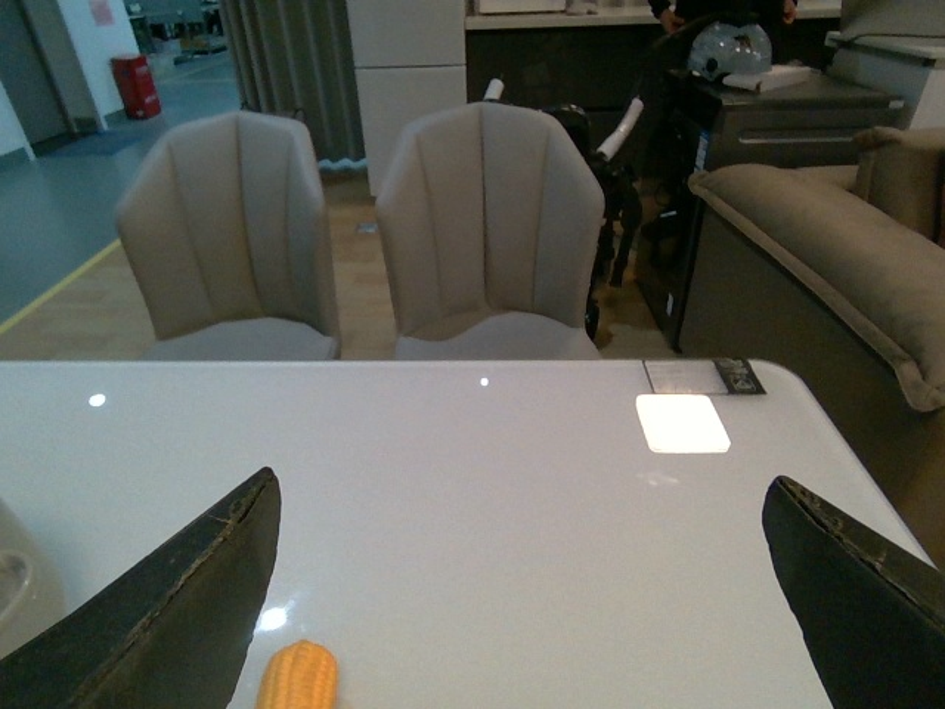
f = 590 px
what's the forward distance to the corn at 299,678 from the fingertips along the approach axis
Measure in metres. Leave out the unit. 0.138
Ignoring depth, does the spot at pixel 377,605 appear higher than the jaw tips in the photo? no
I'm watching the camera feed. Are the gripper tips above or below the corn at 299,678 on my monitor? above
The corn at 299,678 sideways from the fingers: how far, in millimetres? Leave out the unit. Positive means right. -116
